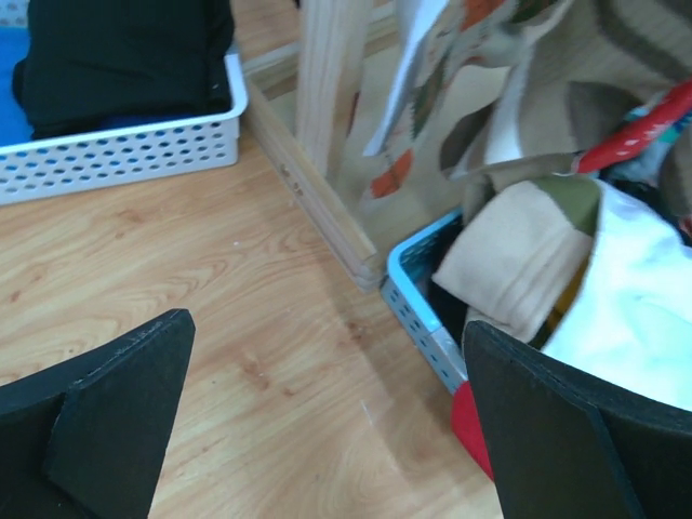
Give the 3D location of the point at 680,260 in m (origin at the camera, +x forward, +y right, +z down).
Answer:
(0.313, 0.220, 0.000)

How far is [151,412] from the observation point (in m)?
0.113

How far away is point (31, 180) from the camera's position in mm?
378

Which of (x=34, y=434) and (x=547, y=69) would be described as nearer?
(x=34, y=434)

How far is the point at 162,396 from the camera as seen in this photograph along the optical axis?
0.121m

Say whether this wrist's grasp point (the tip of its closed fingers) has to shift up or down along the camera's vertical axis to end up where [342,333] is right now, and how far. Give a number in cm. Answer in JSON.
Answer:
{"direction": "down", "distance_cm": 4.4}

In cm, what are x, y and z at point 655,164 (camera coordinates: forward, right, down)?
(41.0, 26.7, -8.2)

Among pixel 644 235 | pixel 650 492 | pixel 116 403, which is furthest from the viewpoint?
pixel 644 235

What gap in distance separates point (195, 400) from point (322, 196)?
195 millimetres

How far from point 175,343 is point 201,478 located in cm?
26.6

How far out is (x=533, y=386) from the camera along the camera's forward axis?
0.318 ft

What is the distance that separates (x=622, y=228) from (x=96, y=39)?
399 millimetres

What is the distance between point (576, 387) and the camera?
8.9 centimetres

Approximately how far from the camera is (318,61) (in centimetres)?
29.9

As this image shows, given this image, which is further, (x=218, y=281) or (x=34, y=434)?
(x=218, y=281)

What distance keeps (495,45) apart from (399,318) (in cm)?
22.3

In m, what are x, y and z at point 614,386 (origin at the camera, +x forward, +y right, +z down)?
(0.093, 0.053, 0.025)

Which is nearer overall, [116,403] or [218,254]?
[116,403]

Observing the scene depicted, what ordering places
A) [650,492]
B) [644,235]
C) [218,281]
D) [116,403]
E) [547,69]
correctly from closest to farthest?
[650,492] → [116,403] → [547,69] → [644,235] → [218,281]

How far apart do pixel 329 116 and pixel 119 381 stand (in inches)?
10.55

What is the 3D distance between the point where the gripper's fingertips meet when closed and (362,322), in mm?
263

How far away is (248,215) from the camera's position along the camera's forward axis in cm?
43.1

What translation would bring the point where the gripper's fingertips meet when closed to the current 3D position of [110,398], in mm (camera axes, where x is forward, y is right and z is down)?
(-57, -41, 8)

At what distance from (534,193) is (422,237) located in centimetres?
8.3

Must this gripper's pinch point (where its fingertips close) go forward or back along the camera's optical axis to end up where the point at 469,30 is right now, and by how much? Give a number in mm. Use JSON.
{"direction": "forward", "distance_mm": 94}

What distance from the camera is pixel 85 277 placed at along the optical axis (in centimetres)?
39.0

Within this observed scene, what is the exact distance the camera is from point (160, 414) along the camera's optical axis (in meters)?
0.119
